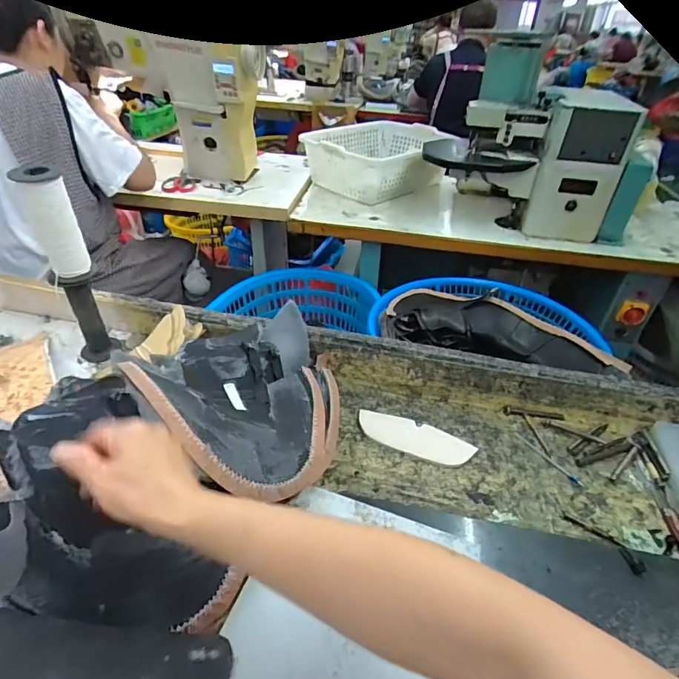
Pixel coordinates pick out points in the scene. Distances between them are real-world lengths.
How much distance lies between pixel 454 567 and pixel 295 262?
1.694m

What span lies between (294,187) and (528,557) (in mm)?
1224

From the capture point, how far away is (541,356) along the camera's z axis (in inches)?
31.20

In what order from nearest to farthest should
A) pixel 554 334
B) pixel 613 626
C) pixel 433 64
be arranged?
1. pixel 613 626
2. pixel 554 334
3. pixel 433 64

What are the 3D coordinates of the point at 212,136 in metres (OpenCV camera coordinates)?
(-0.370, -0.593, 1.270)

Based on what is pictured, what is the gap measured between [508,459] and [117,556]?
18.37 inches

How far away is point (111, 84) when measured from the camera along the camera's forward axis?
124.1 cm

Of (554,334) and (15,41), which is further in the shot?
(15,41)

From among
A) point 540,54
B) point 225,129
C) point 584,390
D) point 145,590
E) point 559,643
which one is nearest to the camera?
point 559,643

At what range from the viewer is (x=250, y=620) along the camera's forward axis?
358 mm

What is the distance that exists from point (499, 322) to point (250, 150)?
0.938m

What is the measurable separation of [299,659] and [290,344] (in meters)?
0.400

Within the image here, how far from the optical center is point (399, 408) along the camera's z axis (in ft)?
2.138

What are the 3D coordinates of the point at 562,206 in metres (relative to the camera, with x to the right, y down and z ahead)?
(0.595, -0.355, 1.164)

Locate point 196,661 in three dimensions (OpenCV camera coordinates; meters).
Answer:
(-0.090, 0.202, 0.274)

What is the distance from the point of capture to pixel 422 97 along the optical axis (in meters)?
2.330

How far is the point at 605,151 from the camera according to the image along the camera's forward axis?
3.563ft

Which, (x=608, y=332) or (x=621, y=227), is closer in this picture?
(x=621, y=227)

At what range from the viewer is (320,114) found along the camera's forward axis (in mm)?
2638

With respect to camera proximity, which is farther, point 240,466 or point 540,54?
point 540,54

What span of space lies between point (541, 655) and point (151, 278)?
1.317m

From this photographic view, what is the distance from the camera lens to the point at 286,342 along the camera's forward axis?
65.9cm

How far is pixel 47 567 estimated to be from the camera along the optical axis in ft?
1.082
